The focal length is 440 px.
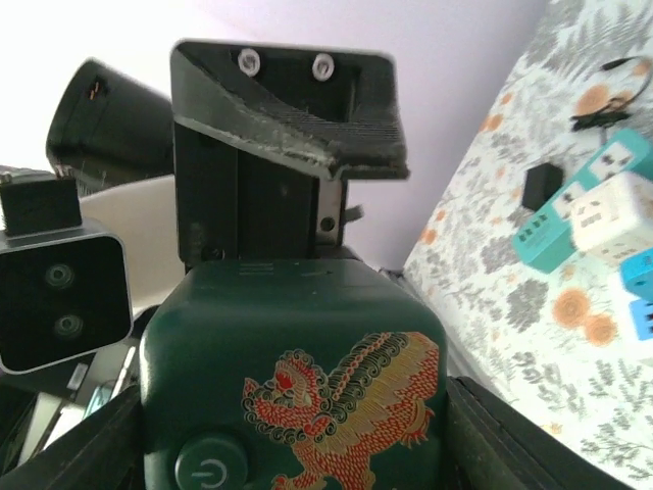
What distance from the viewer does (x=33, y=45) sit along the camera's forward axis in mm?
631

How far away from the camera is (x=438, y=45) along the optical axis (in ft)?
2.393

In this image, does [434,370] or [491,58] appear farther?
[491,58]

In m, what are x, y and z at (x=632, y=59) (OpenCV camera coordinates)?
(0.332, -0.202, 0.502)

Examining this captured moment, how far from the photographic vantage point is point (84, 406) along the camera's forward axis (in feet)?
2.852

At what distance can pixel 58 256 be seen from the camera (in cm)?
13.3

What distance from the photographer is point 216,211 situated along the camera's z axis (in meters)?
0.144

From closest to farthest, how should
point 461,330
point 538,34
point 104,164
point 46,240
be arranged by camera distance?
point 46,240, point 104,164, point 461,330, point 538,34

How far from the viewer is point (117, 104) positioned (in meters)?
0.195

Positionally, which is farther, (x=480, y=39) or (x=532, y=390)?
(x=480, y=39)

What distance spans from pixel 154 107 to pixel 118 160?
3.1 cm

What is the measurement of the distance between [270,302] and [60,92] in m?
0.753

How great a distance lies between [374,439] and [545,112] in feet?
2.065

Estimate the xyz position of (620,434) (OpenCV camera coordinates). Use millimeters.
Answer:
(239, 154, 372)

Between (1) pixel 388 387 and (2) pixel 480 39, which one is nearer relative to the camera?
(1) pixel 388 387

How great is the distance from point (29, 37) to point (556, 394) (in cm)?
83.5

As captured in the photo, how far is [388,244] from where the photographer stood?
846 mm

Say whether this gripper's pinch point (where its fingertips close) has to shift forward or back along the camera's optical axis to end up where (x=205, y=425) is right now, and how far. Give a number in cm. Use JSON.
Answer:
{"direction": "back", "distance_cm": 1.9}

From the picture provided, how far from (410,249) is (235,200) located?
0.744 m

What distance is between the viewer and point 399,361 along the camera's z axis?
81mm

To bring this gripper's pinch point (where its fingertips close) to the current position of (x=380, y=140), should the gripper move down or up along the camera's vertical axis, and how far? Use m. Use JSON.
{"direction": "up", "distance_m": 0.055}

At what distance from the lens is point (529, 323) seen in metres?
0.501

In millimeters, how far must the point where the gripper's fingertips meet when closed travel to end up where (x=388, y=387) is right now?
24

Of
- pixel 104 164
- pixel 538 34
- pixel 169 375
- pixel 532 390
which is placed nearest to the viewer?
pixel 169 375

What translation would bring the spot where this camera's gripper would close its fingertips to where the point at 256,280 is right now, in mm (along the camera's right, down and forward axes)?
(-11, -27, 6)

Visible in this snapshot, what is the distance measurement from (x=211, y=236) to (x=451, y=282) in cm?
56.1

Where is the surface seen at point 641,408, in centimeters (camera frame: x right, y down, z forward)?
(25.0, 13.1, 36.5)
